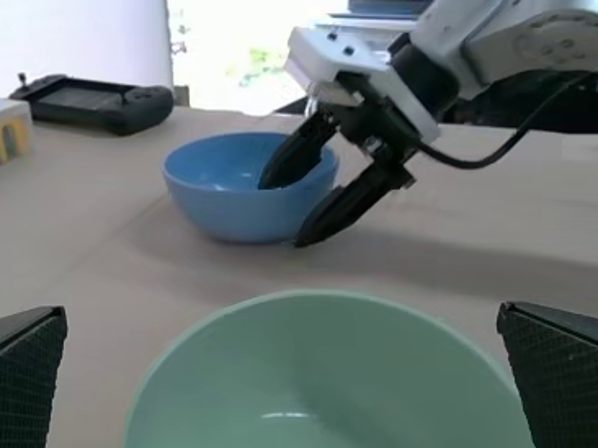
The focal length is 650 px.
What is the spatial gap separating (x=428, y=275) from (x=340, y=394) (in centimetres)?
18.3

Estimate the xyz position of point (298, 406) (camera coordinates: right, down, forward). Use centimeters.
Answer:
(-0.1, 7.5, 26.1)

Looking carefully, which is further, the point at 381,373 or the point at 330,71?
the point at 330,71

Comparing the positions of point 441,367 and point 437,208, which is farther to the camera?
point 437,208

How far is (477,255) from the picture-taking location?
0.446m

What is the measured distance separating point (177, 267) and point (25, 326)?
36.6 centimetres

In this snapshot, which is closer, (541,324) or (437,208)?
(541,324)

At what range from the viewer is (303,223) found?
44.9 cm

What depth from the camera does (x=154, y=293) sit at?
0.414 meters

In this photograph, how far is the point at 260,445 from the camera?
0.253 m

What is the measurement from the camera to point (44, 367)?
0.087 metres

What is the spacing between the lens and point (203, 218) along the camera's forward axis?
1.519ft

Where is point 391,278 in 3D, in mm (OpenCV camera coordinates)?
(58, 36, 422)

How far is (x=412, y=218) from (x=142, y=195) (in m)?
0.233

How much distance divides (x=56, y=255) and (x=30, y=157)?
255mm

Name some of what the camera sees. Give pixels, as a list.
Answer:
- blue bowl (232,185)

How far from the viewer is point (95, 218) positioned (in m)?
0.525

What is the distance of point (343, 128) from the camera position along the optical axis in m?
0.409
